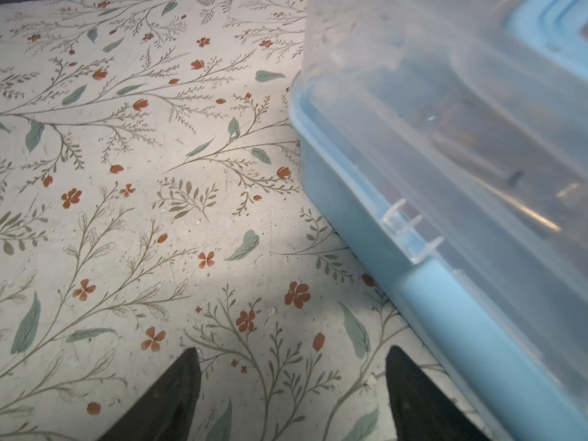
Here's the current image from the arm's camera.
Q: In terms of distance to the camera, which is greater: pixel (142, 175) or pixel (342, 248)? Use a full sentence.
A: Between pixel (142, 175) and pixel (342, 248), the object deeper in the scene is pixel (142, 175).
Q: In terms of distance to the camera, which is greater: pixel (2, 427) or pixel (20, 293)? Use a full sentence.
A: Between pixel (2, 427) and pixel (20, 293), the object deeper in the scene is pixel (20, 293).
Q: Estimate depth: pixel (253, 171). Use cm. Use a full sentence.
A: The z-distance from the camera to pixel (253, 171) is 20.7 cm.
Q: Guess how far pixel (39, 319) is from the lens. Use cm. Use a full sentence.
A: The distance from the camera to pixel (39, 319) is 16.0 cm.
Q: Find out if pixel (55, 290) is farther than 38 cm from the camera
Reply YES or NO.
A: NO
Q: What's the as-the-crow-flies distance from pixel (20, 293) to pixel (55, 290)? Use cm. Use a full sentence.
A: In the real scene, pixel (20, 293) and pixel (55, 290) are separated by 2.4 cm, point to point.
